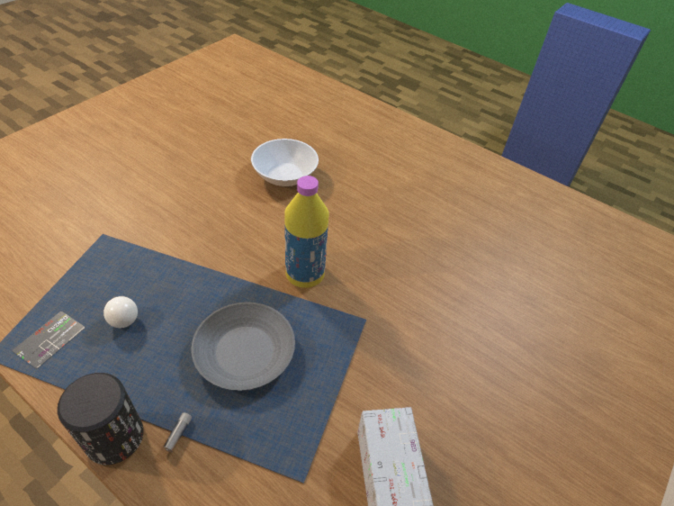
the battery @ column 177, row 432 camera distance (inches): 26.4
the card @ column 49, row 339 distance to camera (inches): 30.1
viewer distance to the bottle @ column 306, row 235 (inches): 30.4
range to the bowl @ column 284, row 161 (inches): 42.5
